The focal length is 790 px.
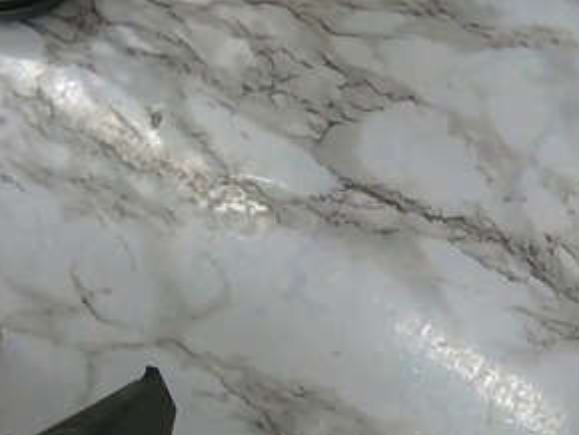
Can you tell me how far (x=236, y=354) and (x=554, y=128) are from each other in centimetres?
18.3

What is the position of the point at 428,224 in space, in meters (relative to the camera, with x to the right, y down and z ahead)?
(0.064, 0.003, 0.362)

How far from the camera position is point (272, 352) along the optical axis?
1.167 ft

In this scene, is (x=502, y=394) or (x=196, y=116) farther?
(x=196, y=116)

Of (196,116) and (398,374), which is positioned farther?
(196,116)

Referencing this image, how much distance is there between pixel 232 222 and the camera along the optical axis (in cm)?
36.6

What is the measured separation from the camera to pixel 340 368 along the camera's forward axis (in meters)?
0.353

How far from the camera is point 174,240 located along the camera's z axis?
0.366 m

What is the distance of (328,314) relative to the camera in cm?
35.7

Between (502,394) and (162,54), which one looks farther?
(162,54)

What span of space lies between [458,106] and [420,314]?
0.328ft

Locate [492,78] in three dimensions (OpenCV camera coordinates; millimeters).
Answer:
(97, -66, 372)

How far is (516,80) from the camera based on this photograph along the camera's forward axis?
1.217 feet

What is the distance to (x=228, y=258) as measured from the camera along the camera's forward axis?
364 millimetres

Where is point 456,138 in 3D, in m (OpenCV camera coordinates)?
(0.078, -0.037, 0.368)

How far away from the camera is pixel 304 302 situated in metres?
0.359

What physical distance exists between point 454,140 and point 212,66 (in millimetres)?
117

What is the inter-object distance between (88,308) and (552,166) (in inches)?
8.74

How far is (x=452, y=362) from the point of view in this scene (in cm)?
35.0

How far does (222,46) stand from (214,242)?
9.1 cm

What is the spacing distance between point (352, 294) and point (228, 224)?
6.4 cm
